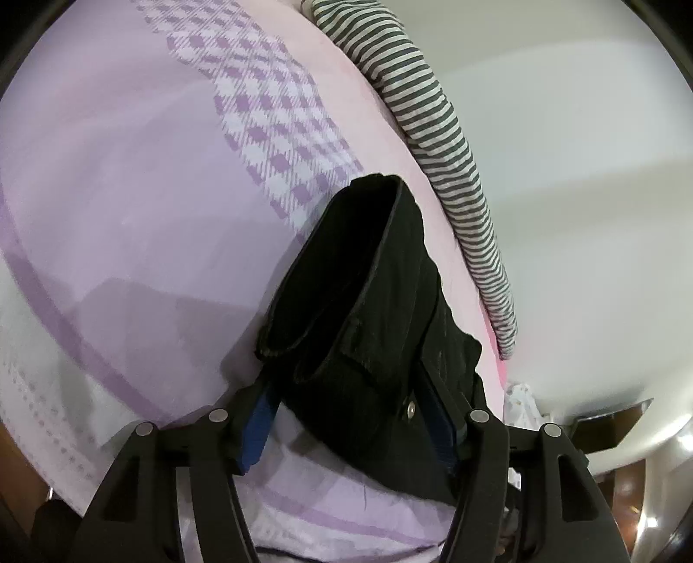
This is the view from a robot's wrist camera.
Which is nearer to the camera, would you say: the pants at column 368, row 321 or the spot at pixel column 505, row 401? The pants at column 368, row 321
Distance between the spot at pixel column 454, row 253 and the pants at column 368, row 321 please 38.9 cm
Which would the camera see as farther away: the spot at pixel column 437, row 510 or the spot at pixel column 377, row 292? The spot at pixel column 437, row 510
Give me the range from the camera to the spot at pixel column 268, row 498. 8.9 cm
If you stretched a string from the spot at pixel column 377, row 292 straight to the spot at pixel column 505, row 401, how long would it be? 114.2 cm
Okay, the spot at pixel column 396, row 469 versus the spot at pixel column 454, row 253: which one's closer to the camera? The spot at pixel column 396, row 469
